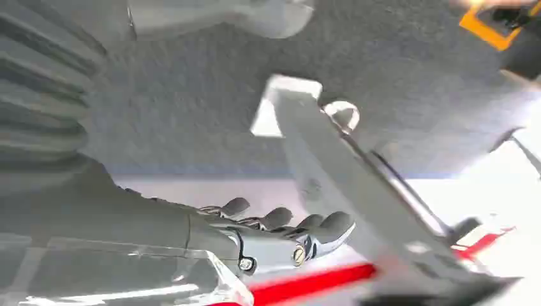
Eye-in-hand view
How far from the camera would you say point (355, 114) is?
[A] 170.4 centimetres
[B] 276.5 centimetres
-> [A]
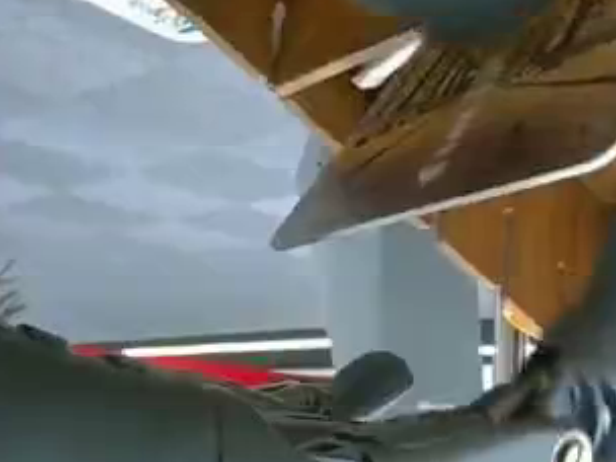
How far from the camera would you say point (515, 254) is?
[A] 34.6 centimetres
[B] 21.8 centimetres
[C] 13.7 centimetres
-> [B]
